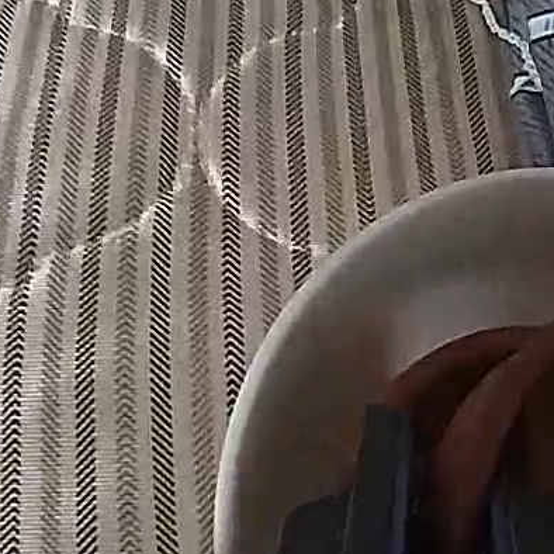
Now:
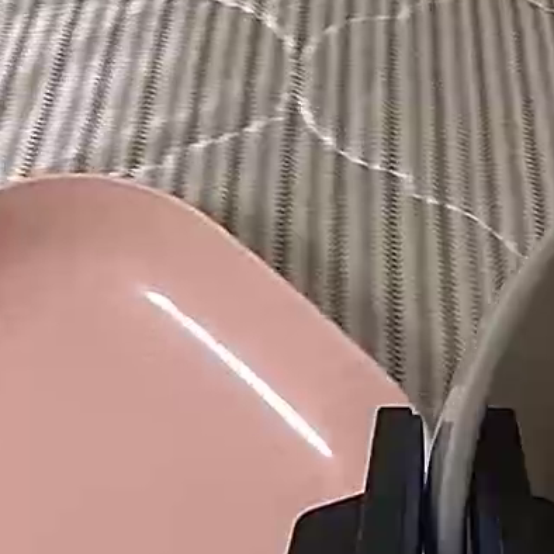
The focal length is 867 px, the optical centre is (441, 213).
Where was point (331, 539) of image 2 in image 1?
on the gripper
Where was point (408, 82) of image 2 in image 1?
out of view
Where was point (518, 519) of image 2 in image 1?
on the gripper
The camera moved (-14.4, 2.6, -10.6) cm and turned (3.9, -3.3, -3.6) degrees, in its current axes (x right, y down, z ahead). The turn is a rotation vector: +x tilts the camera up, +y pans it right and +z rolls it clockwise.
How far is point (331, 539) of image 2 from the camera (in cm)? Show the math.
Same point in image 1: it moves with the camera, so can't triangulate
Depth ≈ 9.1 cm
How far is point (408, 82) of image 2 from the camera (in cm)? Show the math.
Same point in image 1: out of view, so can't triangulate
Depth ≈ 29.0 cm
